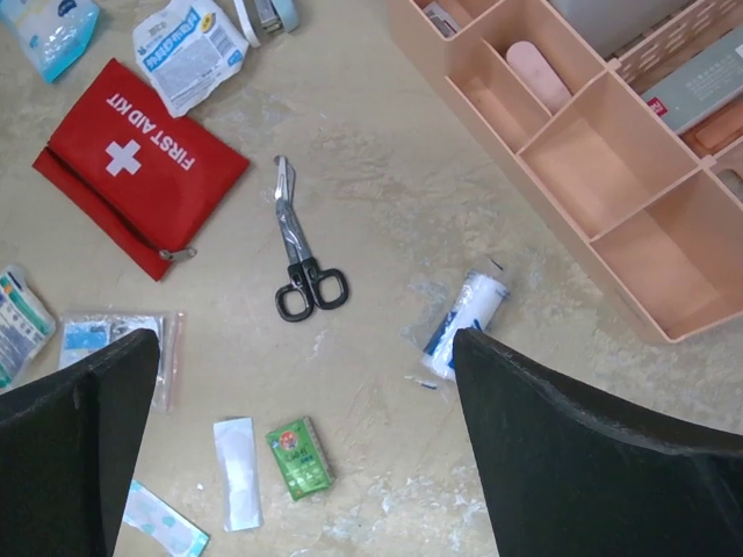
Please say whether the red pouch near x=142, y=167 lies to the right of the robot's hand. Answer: no
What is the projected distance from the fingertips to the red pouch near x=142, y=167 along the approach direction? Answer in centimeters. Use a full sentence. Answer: To be level with the red pouch near x=142, y=167, the gripper must still advance 29.2cm.
